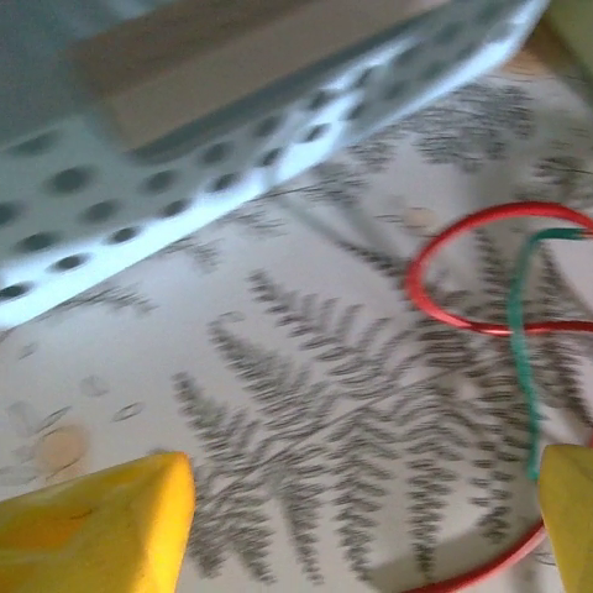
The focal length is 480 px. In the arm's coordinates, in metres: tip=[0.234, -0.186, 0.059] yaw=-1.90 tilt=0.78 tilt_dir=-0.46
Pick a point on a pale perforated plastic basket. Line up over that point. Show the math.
Pale perforated plastic basket: pixel (59, 209)
Where the gripper would land: (344, 467)
Gap right in the picture ≈ -0.065 m
Gap up in the picture ≈ 0.053 m
Picture right, in the arm's axes = (cos(yaw), sin(yaw)) = (cos(-1.90), sin(-1.90)) = (-0.323, -0.946)
Picture up, in the arm's axes = (-sin(yaw), cos(yaw)) = (0.946, -0.323)
Move = gap right * picture right + gap up * picture up = -0.065 * (-0.323, -0.946) + 0.053 * (0.946, -0.323) = (0.071, 0.044) m
Goal = tip + move = (0.234, -0.186) + (0.071, 0.044) = (0.305, -0.142) m
Length of the move = sqrt(0.071^2 + 0.044^2) = 0.084 m
Lined up already (within 0.02 m)? 0.084 >= 0.02, so no
